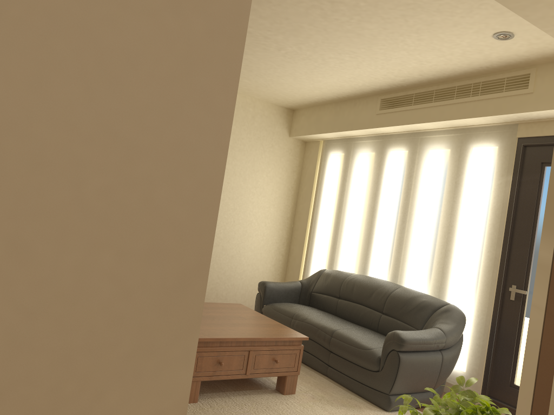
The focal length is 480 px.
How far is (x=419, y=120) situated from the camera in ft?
16.3

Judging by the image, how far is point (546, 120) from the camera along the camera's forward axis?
413cm

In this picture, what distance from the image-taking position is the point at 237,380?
13.3ft

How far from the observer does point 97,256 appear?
523mm

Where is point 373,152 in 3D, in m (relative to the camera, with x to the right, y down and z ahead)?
(1.18, -0.68, 5.88)

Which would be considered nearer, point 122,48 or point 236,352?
point 122,48

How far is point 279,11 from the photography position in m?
3.72

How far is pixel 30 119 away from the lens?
1.57ft

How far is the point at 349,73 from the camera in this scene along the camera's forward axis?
4959mm

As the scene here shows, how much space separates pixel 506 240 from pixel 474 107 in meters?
1.25

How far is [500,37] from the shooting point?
358cm

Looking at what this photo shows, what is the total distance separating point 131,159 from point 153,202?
5cm

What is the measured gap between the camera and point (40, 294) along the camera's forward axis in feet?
1.62

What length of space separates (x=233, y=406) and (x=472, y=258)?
2.60 meters

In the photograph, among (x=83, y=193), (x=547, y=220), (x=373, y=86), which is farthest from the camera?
(x=373, y=86)

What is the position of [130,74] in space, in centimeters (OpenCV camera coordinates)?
(-16, -15, 53)

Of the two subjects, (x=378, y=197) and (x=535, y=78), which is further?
(x=378, y=197)

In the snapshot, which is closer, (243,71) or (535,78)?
(535,78)

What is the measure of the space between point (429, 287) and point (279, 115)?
328 cm

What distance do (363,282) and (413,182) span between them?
1.22m

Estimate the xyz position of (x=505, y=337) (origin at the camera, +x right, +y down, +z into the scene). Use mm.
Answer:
(2007, 1143, 4213)

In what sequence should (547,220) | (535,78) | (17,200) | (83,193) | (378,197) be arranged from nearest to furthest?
(17,200)
(83,193)
(547,220)
(535,78)
(378,197)

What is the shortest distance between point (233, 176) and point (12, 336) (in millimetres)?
6092
